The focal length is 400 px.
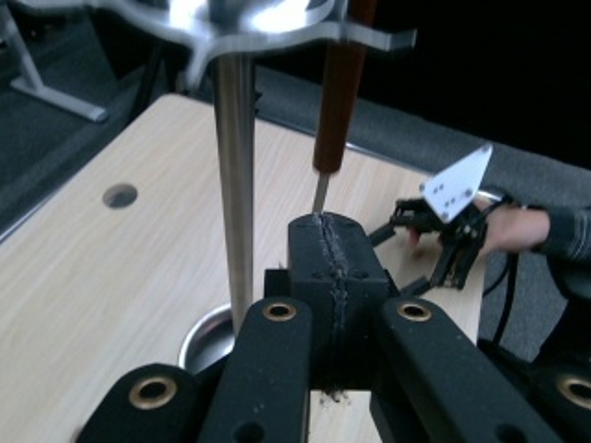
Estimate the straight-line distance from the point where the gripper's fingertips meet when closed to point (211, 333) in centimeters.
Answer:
38.0

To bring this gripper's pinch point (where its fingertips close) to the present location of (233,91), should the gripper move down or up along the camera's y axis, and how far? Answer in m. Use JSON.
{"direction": "up", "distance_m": 0.066}

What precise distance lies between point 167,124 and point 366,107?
1.26 metres

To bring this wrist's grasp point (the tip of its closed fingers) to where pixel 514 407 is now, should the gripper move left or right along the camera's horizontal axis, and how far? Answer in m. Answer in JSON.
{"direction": "right", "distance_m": 0.021}

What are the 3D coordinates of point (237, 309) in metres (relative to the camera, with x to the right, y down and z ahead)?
(-0.048, 0.071, 0.326)

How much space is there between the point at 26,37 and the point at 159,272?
2179 millimetres

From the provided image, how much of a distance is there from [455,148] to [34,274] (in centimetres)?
158.1

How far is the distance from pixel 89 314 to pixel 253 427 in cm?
48.8

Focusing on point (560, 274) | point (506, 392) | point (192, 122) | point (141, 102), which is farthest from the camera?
point (141, 102)

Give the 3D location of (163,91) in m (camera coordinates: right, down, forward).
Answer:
(-0.607, -0.598, 1.822)

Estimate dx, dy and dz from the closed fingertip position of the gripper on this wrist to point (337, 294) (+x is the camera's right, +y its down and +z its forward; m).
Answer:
(0.001, 0.007, -0.033)

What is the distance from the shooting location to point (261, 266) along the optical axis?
530mm

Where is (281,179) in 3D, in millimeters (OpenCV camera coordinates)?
(-22, -65, 632)

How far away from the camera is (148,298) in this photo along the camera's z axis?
0.49 meters

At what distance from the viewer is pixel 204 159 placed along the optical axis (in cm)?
64.4

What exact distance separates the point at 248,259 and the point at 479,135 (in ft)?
5.01

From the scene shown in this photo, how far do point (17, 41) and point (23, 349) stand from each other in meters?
1.62

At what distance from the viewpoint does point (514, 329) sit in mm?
1257

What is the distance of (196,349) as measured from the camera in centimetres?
44.5

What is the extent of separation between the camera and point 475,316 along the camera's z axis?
1.680 feet

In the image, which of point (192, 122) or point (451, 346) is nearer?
point (451, 346)

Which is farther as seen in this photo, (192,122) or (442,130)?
(442,130)

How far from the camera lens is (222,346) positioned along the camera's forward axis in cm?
45.1

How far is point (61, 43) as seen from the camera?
2.04m

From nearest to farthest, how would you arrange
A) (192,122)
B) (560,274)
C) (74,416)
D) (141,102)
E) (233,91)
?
(233,91) < (74,416) < (560,274) < (192,122) < (141,102)

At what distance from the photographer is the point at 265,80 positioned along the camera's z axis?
6.299ft

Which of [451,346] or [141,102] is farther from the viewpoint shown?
[141,102]
